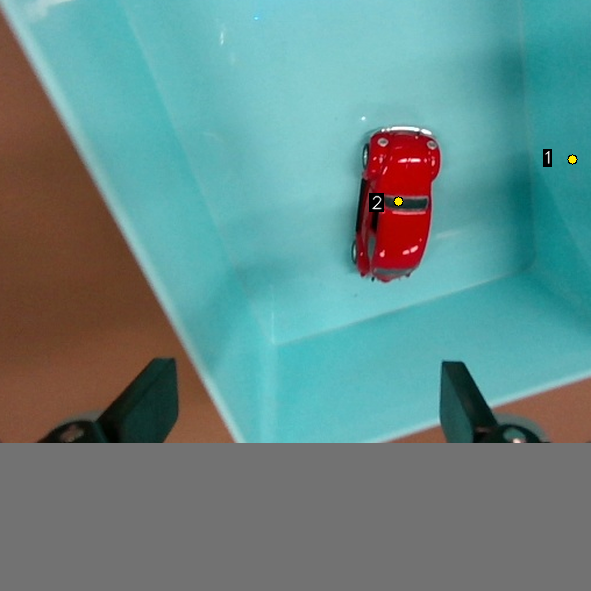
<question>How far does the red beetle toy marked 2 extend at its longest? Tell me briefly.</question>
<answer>0.10 m end to end.</answer>
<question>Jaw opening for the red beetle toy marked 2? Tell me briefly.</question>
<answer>I'd put it at 0.05 m.</answer>
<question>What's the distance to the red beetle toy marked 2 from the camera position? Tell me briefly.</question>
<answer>The depth is 0.28 m.</answer>
